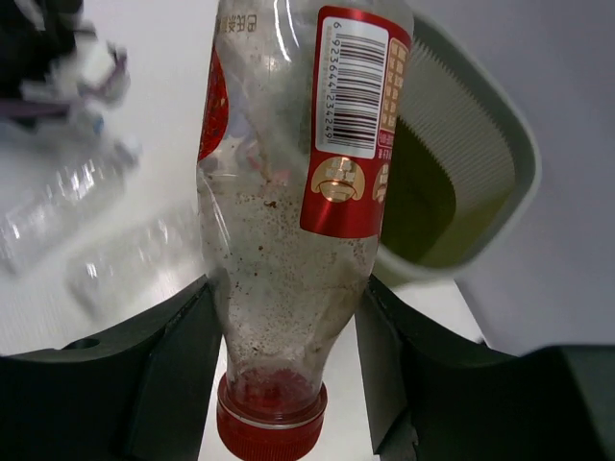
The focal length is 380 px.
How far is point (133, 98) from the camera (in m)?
0.57
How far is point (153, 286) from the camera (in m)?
0.49
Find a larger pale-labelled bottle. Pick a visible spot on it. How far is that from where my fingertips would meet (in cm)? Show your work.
Where the fingertips would meet: pixel (291, 278), depth ≈ 14.9 cm
Larger pale-labelled bottle: pixel (306, 74), depth ≈ 8.9 cm
Ahead = object depth - fingertip depth = 8.9 - 14.9 = -6.0 cm
Right of the fingertips ≈ 0.6 cm
Down from the fingertips ≈ -5.5 cm
Distance = √(ahead² + right² + down²) = √((-6.0)² + 0.6² + (-5.5)²) = 8.2 cm
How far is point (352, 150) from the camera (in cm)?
9.2
